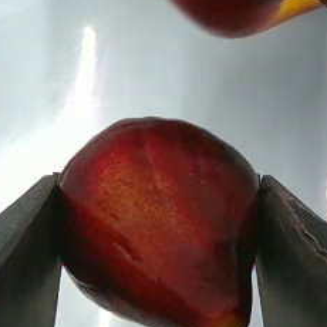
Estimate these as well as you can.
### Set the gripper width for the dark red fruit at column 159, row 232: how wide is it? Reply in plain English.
About 4.3 centimetres across.

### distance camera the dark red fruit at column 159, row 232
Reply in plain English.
Maybe 11.1 centimetres.

